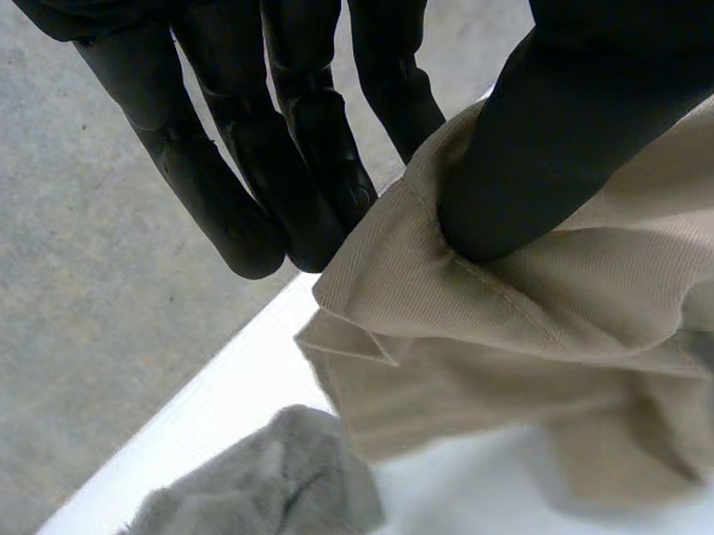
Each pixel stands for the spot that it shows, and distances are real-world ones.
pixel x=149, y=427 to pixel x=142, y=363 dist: 8.6cm.
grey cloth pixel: x=245, y=504
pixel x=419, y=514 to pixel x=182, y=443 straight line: 34.9cm.
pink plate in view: No.
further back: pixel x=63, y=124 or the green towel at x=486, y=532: Not found.
